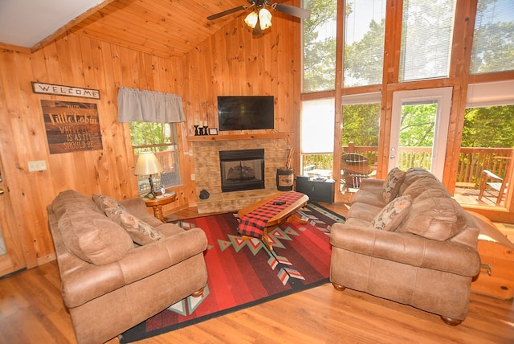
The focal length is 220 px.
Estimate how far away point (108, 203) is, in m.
2.140
